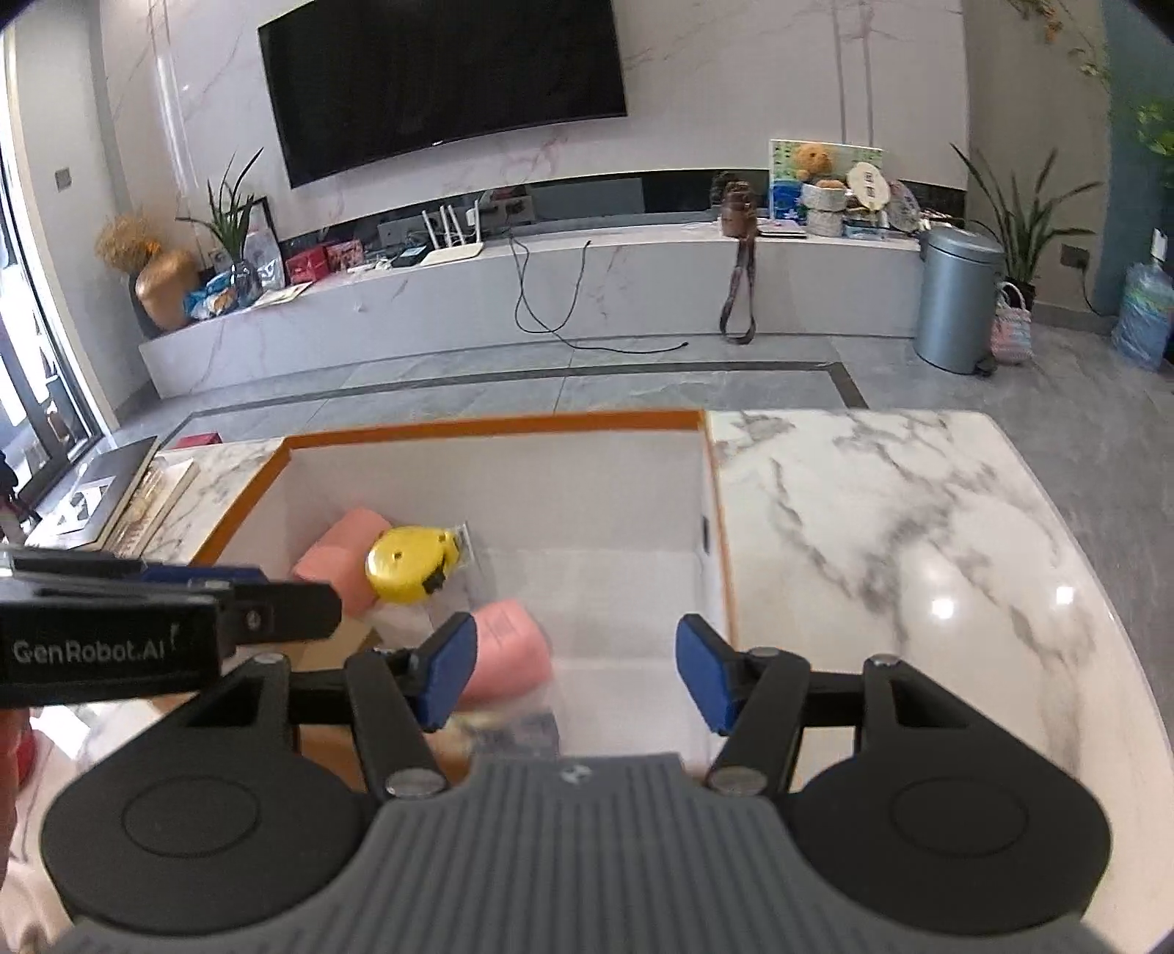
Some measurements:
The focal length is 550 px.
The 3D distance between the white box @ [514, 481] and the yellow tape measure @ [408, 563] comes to 8.9 centimetres.
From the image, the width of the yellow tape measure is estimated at 5.9 centimetres.
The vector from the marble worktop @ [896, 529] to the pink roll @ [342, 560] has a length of 40.0 centimetres.
